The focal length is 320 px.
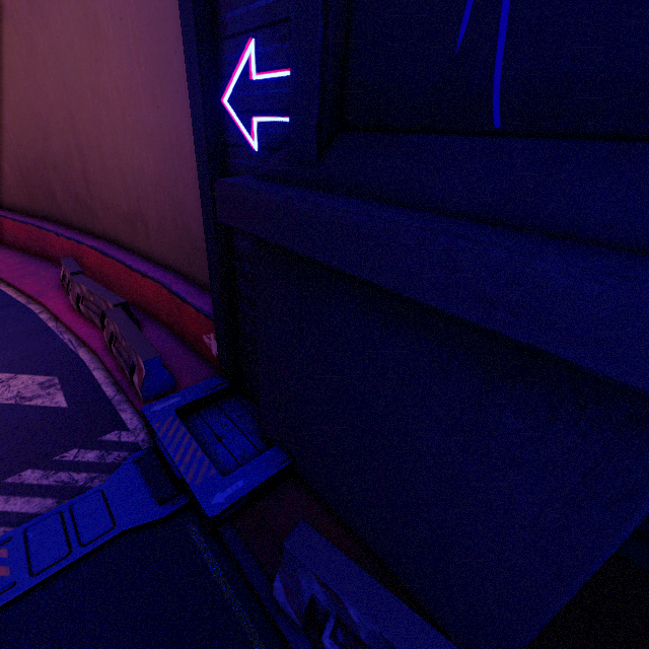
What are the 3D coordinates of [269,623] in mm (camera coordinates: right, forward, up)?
(-595, 3496, -3217)

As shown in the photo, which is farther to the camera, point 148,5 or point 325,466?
point 148,5

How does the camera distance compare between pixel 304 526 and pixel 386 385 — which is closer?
pixel 386 385

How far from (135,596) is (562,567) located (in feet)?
13.8

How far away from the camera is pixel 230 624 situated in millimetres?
3469

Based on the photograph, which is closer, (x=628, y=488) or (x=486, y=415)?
(x=628, y=488)

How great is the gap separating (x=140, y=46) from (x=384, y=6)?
611cm

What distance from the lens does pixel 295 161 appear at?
3154 millimetres

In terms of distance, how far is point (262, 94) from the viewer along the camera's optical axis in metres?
3.54

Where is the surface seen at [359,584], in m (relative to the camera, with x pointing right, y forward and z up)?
(0.32, 2.94, -2.36)

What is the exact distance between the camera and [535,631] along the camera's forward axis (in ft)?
8.36

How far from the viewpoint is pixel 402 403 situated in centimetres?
286

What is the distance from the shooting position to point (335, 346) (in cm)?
331

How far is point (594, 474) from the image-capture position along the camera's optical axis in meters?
1.91

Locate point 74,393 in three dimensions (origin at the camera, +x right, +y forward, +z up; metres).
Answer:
(-4.85, 6.30, -1.35)

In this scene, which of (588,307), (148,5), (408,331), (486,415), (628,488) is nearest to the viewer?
(588,307)

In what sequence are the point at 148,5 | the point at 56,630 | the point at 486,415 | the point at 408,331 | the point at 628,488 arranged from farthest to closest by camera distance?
the point at 148,5, the point at 56,630, the point at 408,331, the point at 486,415, the point at 628,488

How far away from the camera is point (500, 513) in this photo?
2.46 m

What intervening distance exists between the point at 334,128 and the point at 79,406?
6477 millimetres

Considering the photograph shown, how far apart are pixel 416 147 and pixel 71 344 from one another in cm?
873

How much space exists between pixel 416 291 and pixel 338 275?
1.02 metres

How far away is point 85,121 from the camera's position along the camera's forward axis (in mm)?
8484

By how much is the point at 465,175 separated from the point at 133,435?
6114 millimetres
